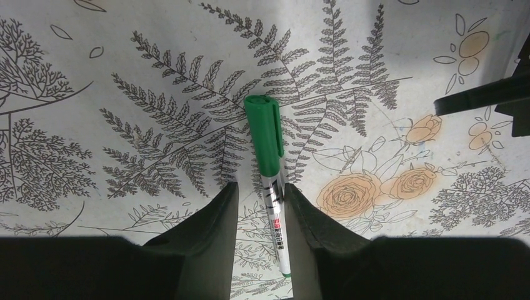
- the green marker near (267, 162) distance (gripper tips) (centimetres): 2
